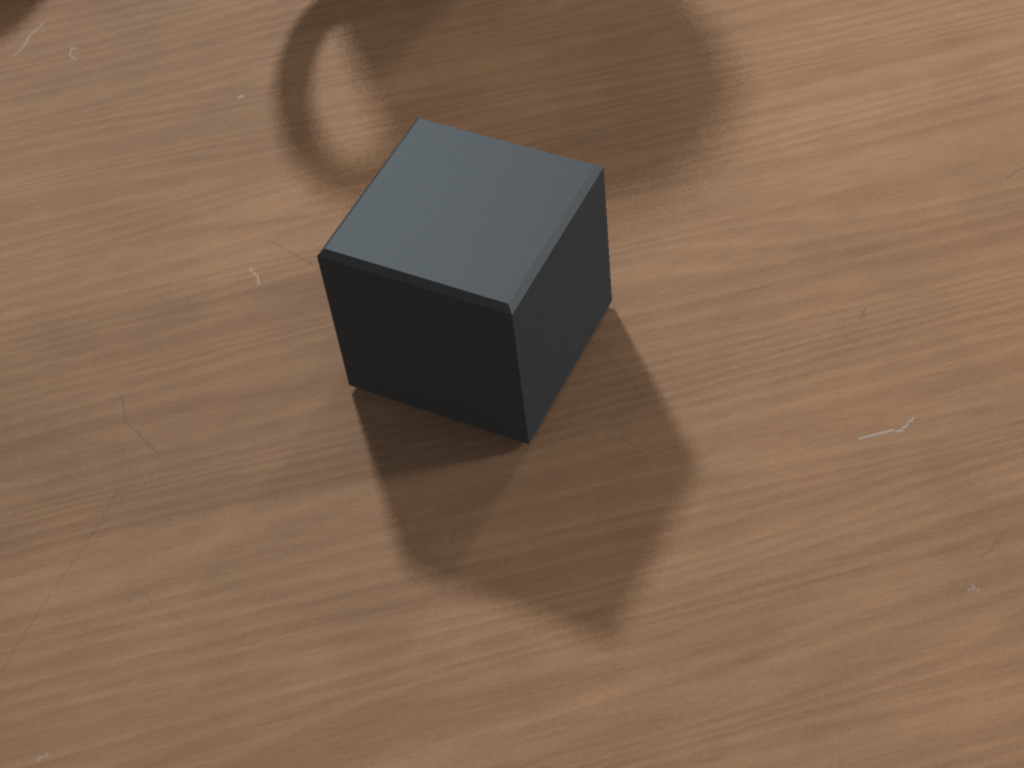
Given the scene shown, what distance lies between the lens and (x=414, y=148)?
40.3 cm

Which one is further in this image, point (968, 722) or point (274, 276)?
point (274, 276)

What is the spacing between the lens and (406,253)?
0.381m

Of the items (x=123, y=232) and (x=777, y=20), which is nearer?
(x=123, y=232)

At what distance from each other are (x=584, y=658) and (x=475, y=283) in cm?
8.3

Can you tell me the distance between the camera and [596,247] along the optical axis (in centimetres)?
40.7

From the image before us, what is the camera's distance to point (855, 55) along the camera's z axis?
0.482 meters

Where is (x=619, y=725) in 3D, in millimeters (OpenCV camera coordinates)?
(22, 70, 358)

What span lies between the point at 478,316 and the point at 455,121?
0.119 meters

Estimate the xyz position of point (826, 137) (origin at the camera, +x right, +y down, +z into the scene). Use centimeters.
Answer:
(8.3, -6.5, 46.2)

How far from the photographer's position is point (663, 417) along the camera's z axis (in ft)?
1.336

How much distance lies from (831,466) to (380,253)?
4.40 inches

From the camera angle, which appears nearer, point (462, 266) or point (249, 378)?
point (462, 266)

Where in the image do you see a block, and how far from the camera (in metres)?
(470, 277), 0.375 metres

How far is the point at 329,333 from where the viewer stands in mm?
433

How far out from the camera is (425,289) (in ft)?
1.235

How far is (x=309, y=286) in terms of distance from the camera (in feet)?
1.456

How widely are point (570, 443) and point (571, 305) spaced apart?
0.032 m
